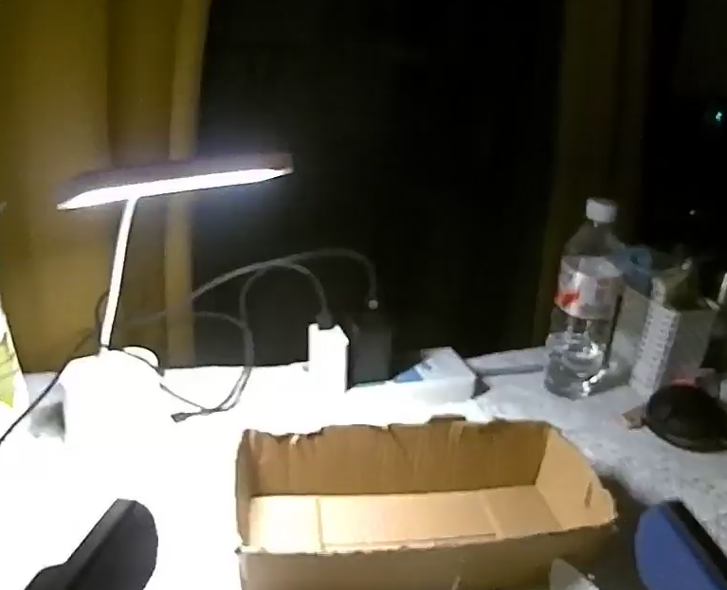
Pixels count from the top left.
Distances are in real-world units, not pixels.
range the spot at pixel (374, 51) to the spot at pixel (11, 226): 22.1 in.
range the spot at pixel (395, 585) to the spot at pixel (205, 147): 22.2 in.
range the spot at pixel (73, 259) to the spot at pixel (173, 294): 6.1 in.
